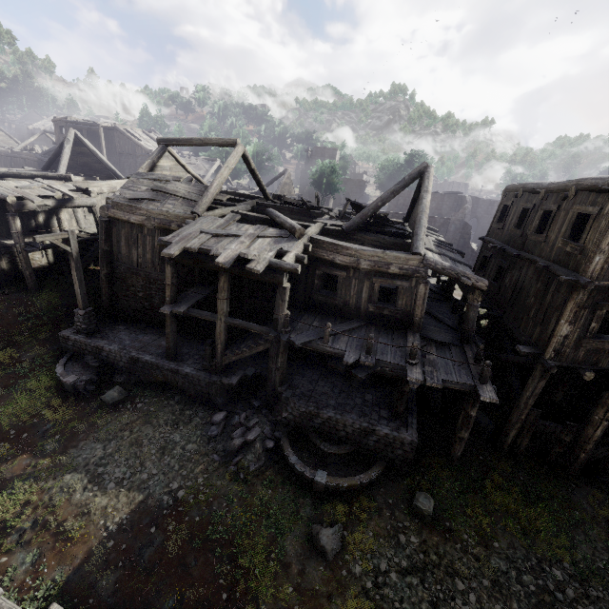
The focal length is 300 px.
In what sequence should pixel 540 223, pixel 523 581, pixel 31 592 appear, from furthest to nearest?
pixel 540 223 > pixel 523 581 > pixel 31 592

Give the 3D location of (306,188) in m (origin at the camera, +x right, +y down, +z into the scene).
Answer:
(0.43, -21.12, 55.62)

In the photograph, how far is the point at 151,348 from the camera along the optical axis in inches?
545

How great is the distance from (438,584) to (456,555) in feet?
3.39

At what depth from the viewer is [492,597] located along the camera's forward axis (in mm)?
8195

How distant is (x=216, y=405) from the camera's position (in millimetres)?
12469

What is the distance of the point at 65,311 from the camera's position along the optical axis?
1703 centimetres

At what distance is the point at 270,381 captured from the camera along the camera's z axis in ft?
39.2

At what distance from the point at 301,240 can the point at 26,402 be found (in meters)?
12.6

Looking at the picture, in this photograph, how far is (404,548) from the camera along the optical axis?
898cm

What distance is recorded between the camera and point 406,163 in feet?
224

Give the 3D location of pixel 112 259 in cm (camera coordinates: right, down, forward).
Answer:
(-939, -221, 1491)

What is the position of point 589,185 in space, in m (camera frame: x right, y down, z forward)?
(9.24, -3.87, 9.87)

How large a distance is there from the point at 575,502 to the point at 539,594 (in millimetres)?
3729

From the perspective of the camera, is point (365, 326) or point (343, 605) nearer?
point (343, 605)

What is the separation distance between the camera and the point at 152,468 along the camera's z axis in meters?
10.5

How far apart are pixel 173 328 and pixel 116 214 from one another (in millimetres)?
6098

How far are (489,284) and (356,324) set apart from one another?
27.9 feet

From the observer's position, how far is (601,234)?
8.96 meters

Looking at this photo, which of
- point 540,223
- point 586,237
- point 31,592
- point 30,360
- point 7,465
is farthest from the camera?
point 30,360

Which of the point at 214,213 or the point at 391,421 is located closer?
the point at 391,421

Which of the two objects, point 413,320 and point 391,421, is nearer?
point 391,421

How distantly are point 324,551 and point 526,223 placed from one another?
1503 centimetres
